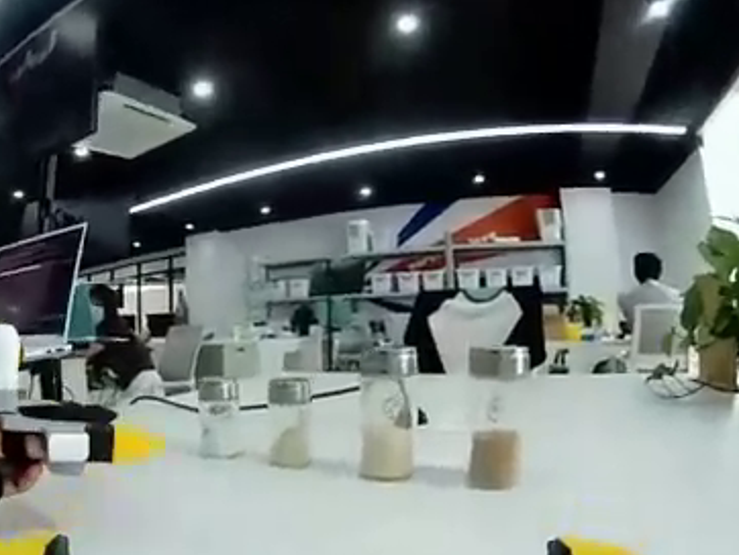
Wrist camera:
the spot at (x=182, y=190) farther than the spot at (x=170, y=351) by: 215 centimeters
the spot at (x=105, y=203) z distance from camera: 186 centimeters
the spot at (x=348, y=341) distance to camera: 472 centimeters
